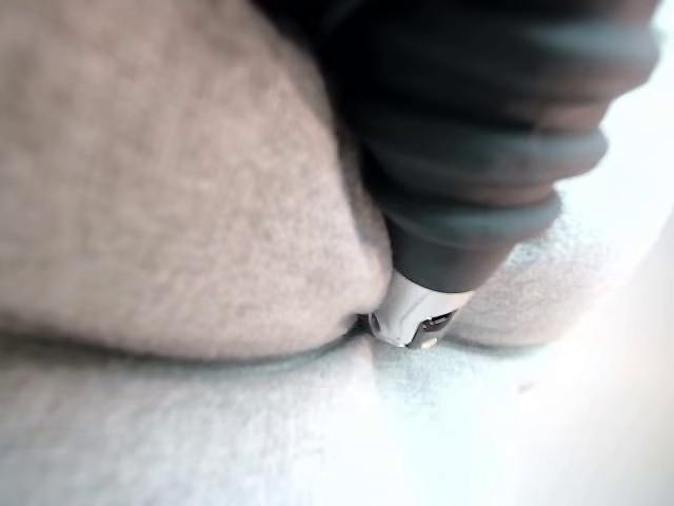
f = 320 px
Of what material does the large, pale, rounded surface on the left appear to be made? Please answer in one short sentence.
It appears to be made of woven fabric.
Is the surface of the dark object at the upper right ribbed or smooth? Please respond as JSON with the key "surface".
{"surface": "ribbed"}
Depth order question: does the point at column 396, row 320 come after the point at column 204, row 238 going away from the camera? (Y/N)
Y.
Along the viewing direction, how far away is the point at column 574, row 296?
Roughly 7.8 cm.
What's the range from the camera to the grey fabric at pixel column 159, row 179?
Roughly 4.6 cm.
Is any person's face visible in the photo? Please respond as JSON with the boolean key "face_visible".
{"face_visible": false}
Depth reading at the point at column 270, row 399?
Roughly 6.6 cm.
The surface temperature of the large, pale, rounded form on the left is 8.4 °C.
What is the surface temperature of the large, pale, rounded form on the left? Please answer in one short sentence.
Its surface temperature is 8.4 °C.
